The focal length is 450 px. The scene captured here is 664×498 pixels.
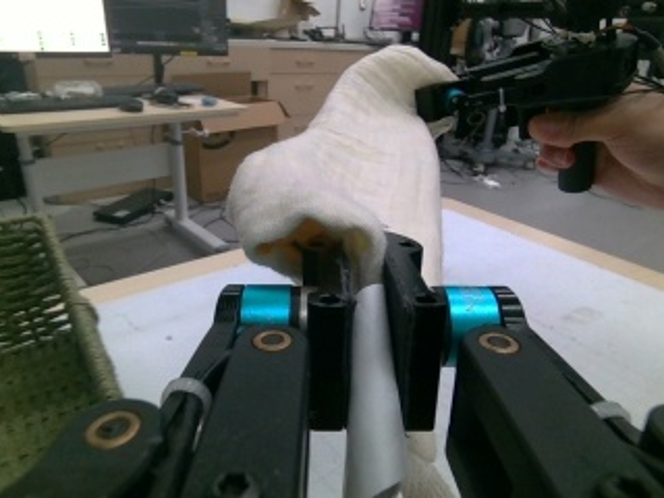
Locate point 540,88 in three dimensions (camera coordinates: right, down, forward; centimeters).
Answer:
(13.3, -10.3, 29.1)

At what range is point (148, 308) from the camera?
17.77 inches

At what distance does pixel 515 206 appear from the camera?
9.624 feet

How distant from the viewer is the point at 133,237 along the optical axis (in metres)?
2.120

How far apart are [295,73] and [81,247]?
1.802 meters

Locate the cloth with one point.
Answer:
(362,187)

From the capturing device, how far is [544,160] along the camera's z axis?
0.351 meters

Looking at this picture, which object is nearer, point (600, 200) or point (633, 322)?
point (633, 322)

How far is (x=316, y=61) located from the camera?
308.3 cm

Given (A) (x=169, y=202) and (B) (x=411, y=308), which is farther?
(A) (x=169, y=202)

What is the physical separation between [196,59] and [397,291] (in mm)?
2847

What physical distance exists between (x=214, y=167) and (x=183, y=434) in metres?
2.565

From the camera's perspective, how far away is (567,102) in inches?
11.40

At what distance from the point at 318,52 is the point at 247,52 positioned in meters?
0.535

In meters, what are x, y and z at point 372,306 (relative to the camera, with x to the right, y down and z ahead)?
(0.009, 0.013, 0.104)

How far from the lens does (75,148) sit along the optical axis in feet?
7.255

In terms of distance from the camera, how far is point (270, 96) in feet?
9.744

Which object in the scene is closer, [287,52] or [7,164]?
[7,164]
